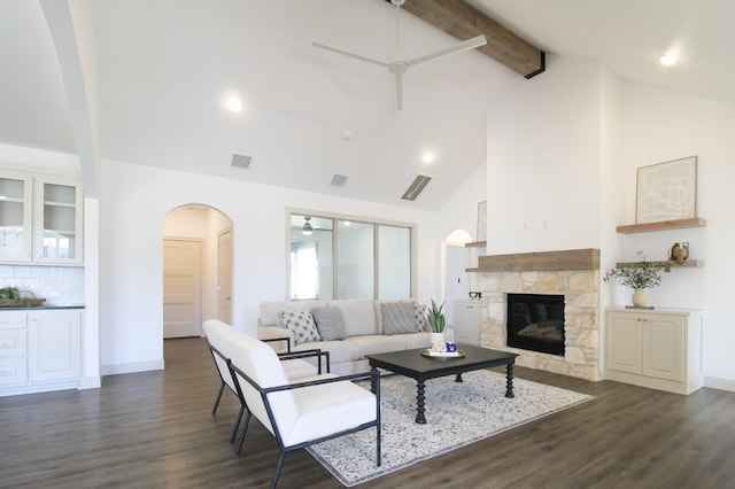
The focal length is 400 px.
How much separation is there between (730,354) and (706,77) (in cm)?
304

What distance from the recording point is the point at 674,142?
16.5ft

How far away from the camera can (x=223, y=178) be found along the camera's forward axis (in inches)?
239

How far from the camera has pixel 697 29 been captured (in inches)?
126

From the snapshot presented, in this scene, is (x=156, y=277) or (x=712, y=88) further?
(x=156, y=277)

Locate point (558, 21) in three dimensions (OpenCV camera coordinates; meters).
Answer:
(2.00, -2.34, 4.16)

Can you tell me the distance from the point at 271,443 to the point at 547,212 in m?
4.58

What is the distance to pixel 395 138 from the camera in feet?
21.2

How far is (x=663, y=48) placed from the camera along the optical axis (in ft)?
12.5

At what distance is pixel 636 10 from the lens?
328 centimetres

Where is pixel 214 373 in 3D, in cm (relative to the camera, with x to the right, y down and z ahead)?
(-201, 170, 522)

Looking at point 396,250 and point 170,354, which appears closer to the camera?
point 170,354

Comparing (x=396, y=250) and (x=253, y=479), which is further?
(x=396, y=250)

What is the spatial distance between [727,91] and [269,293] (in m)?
6.24

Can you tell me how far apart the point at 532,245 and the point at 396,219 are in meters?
2.97

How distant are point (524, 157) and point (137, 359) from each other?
616 centimetres

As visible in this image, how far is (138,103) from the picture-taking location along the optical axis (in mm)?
4738

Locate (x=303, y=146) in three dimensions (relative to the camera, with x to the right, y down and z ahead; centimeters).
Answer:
(-97, -150, 606)

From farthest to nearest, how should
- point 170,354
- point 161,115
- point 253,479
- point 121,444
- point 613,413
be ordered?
point 170,354
point 161,115
point 613,413
point 121,444
point 253,479

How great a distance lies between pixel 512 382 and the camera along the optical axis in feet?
14.7

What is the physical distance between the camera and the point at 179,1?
12.5 feet

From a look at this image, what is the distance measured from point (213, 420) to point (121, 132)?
373 cm

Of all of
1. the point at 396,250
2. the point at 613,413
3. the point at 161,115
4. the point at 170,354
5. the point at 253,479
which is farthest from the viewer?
the point at 396,250
